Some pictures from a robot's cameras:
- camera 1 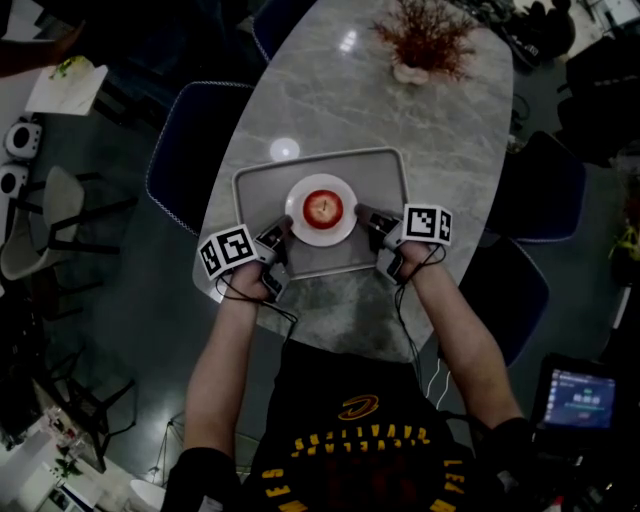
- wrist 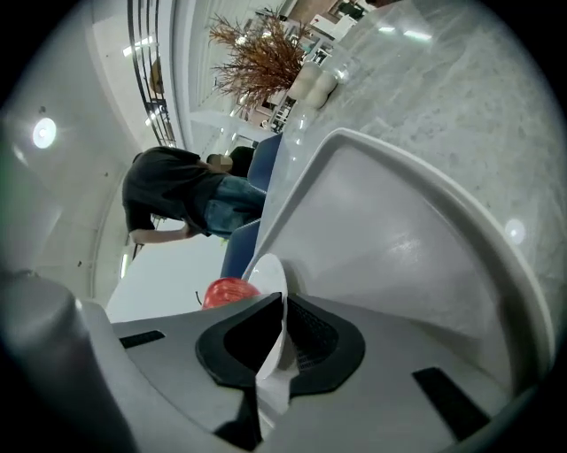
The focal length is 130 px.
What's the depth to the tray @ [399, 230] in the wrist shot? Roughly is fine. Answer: That's 62 mm.
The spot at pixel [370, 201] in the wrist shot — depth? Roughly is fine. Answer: 83 mm, roughly.
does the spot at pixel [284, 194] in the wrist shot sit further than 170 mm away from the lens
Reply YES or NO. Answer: YES
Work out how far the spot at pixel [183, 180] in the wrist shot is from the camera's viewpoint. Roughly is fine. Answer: About 561 mm.
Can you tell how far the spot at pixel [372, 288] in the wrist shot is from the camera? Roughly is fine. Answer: Maybe 69 mm.
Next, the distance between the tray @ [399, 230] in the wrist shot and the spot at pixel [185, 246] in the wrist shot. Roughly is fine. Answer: I'd say 3131 mm.
